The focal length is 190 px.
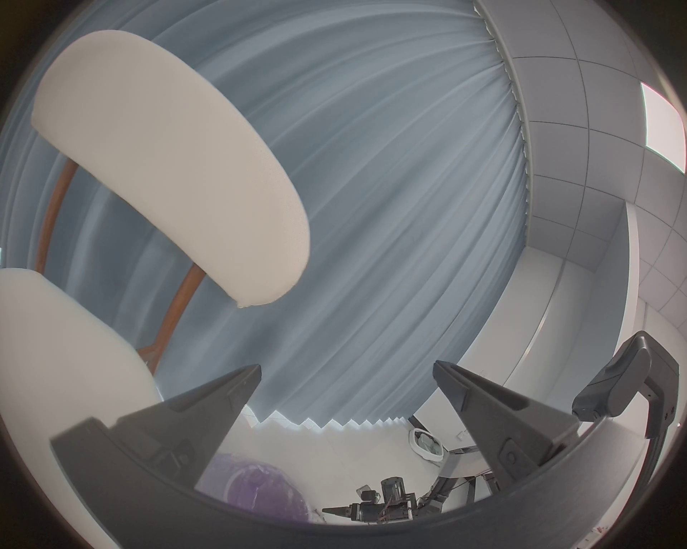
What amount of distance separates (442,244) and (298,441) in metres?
1.177

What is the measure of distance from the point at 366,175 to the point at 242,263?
1.509ft

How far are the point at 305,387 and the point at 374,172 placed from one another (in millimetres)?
919

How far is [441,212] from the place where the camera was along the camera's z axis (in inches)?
27.52

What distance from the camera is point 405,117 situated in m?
0.442

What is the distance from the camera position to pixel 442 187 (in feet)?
2.320

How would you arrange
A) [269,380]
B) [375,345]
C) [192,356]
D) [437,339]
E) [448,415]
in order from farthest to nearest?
[448,415], [437,339], [375,345], [269,380], [192,356]

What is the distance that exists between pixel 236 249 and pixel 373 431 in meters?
1.618

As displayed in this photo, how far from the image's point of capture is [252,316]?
21.07 inches

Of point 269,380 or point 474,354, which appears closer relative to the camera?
point 269,380

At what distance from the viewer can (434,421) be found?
1596 millimetres

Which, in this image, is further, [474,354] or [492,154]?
[474,354]

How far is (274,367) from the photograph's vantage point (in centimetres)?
66.3

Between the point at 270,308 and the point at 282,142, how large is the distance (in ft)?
1.491

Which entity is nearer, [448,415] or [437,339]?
[437,339]

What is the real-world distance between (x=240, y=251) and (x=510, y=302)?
2548 millimetres

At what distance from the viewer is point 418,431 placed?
1489 millimetres

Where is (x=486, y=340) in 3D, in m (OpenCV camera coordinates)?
(1.592, 0.729, 1.701)

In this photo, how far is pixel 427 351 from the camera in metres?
1.128

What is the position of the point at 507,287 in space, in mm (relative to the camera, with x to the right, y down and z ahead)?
(1957, 136, 1773)

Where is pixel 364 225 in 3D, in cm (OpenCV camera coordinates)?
(6.3, -15.4, 55.7)

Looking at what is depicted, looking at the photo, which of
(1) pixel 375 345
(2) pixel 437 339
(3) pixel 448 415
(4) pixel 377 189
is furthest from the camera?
(3) pixel 448 415

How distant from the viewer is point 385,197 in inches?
22.15
